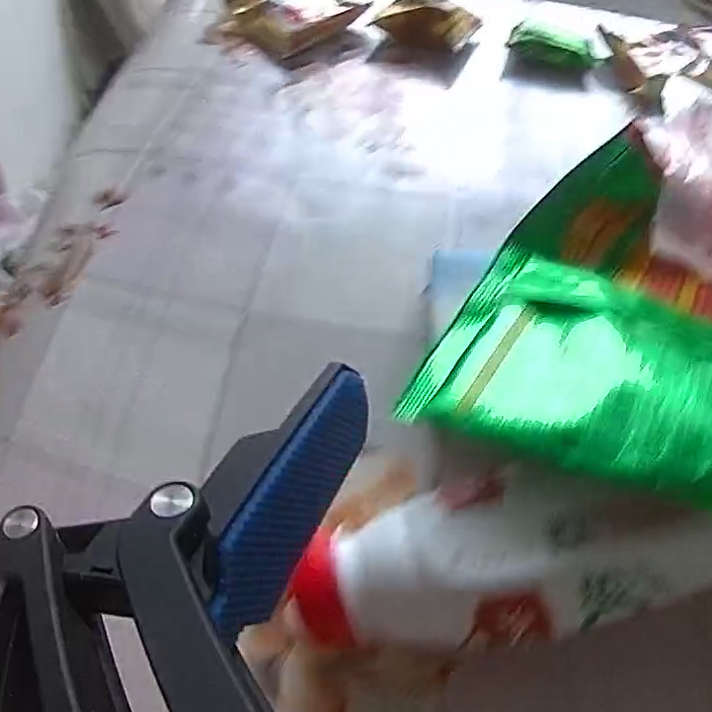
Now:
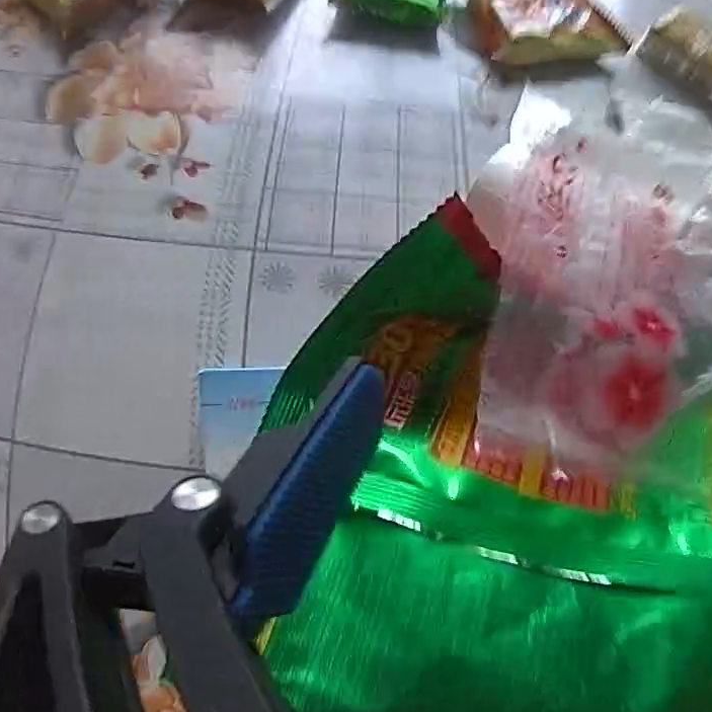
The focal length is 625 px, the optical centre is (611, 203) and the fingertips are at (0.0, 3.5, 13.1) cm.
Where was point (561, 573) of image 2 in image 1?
[708, 350]
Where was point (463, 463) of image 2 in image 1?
[639, 287]
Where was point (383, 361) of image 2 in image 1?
[579, 236]
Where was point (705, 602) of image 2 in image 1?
out of view
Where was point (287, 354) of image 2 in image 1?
[505, 230]
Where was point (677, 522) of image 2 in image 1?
out of view
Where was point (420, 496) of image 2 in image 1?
[609, 300]
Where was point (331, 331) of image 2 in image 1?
[546, 209]
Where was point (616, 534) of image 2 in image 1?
out of view
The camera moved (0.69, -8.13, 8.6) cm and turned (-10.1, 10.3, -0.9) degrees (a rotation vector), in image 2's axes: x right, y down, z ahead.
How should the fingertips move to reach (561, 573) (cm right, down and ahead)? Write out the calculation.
In image 1: (708, 350)
Lens distortion: too large to triangulate
Depth ~ 14.0 cm
Right of the camera ~ -1.3 cm
Down from the camera ~ 9.5 cm
From the fingertips = (right, down, depth) - fingertips = (-1.3, 9.5, 14.0) - (0.0, 3.5, 13.1) = (-1.3, 6.0, 0.9) cm
Would the fingertips close on that exact spot? no
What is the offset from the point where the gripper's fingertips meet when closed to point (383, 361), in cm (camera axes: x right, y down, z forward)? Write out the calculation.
In image 1: (579, 236)
Lens distortion: large, but it mostly cancels out here
Without the rotation = (579, 236) rotated by (10.1, -10.3, 0.9) degrees = (464, 123)
Parallax in y = 123 - 361 = -238 px
Pixels from centre = 123 - 203 = -80 px
Depth = (focal length * move down - pixels from centre * move ahead) / parallax = (625 * (-8.13) - (-80) * 8.6) / (-238) = (-5081.25 - (-688)) / (-238) = -4393.25 / (-238) = 18.5 cm
Right of the camera ~ -7.2 cm
Down from the camera ~ 5.0 cm
From the fingertips = (right, down, depth) - fingertips = (-7.2, 5.0, 18.5) - (0.0, 3.5, 13.1) = (-7.2, 1.5, 5.4) cm
Would the fingertips close on that exact spot? no
